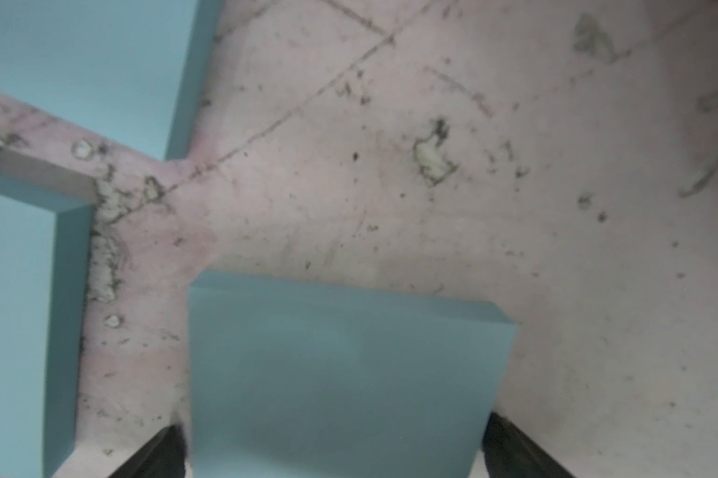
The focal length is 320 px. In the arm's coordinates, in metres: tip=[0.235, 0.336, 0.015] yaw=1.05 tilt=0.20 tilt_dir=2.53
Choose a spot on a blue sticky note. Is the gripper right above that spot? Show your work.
Blue sticky note: pixel (343, 386)
Spot straight below the gripper: (333, 441)
Offset right in the picture ≈ 0.002 m
Offset up in the picture ≈ 0.025 m
Picture right, in the arm's axes = (cos(yaw), sin(yaw)) = (cos(1.05), sin(1.05)) = (0.498, 0.867)
Picture up, in the arm's axes = (-sin(yaw), cos(yaw)) = (-0.867, 0.498)
Move = offset right × picture right + offset up × picture up = 0.002 × (0.498, 0.867) + 0.025 × (-0.867, 0.498) = (-0.021, 0.014) m
Target = tip + move = (0.235, 0.336) + (-0.021, 0.014) = (0.214, 0.350) m
Length of the move = √((-0.021)² + 0.014²) = 0.025 m
Lined up (within 0.02 m)? 0.025 ≥ 0.02, so no
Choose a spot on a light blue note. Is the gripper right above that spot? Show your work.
Light blue note: pixel (100, 54)
Spot straight below the gripper: (333, 441)
Offset right in the picture ≈ -0.044 m
Offset up in the picture ≈ 0.092 m
Picture right, in the arm's axes = (cos(yaw), sin(yaw)) = (cos(1.05), sin(1.05)) = (0.498, 0.867)
Picture up, in the arm's axes = (-sin(yaw), cos(yaw)) = (-0.867, 0.498)
Move = offset right × picture right + offset up × picture up = -0.044 × (0.498, 0.867) + 0.092 × (-0.867, 0.498) = (-0.102, 0.008) m
Target = tip + move = (0.235, 0.336) + (-0.102, 0.008) = (0.133, 0.344) m
Length of the move = √((-0.102)² + 0.008²) = 0.102 m
Lined up (within 0.02 m)? 0.102 ≥ 0.02, so no
